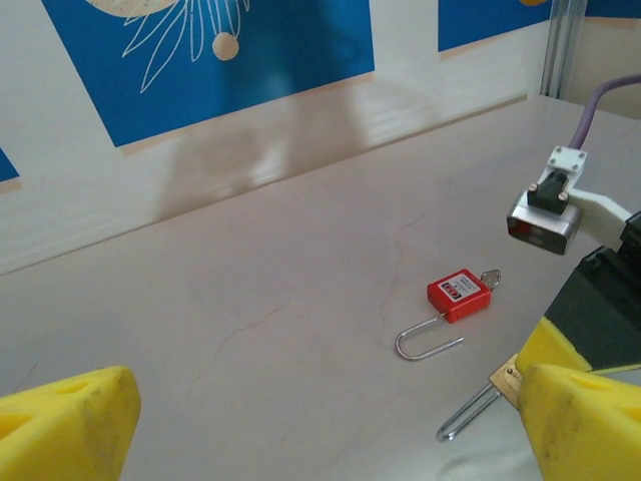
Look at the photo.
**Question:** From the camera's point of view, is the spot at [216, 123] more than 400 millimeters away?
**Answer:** yes

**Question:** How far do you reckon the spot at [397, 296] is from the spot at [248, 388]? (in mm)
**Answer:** approx. 170 millimeters

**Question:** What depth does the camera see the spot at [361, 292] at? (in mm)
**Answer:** approx. 420 millimeters

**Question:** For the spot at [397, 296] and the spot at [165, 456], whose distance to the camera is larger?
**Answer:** the spot at [397, 296]

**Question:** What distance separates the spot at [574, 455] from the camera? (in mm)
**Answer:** approx. 75 millimeters

